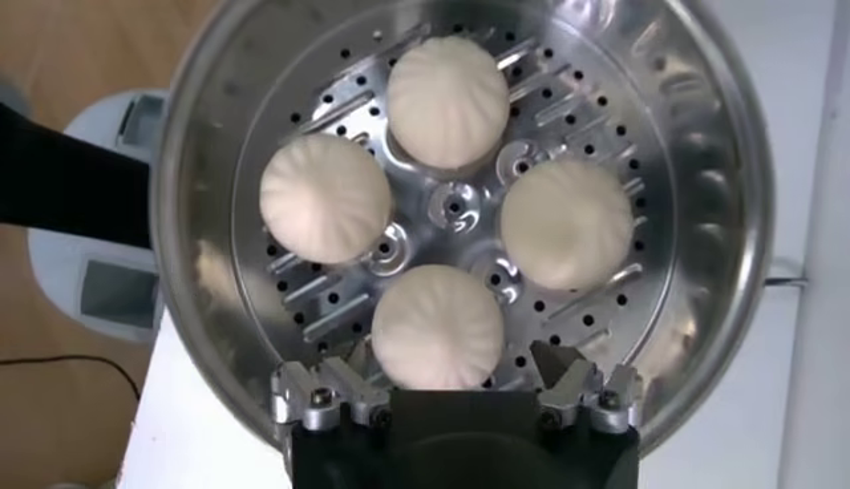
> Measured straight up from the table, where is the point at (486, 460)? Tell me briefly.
Relative to the table, the height of the point at (486, 460) is 12.3 inches.
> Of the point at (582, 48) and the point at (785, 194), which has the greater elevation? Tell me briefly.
The one that's higher is the point at (582, 48).
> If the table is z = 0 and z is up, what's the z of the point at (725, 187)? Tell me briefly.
Measured up from the table, the point at (725, 187) is at 8.1 inches.
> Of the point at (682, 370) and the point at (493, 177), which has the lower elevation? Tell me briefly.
Of the point at (682, 370) and the point at (493, 177), the point at (493, 177) is lower.
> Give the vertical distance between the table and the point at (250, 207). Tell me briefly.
Relative to the table, the height of the point at (250, 207) is 6.1 inches.
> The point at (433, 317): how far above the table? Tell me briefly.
Measured up from the table, the point at (433, 317) is at 7.7 inches.
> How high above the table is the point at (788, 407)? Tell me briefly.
Measured up from the table, the point at (788, 407) is at 0.0 inches.
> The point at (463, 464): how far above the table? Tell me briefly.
The point at (463, 464) is 12.3 inches above the table.
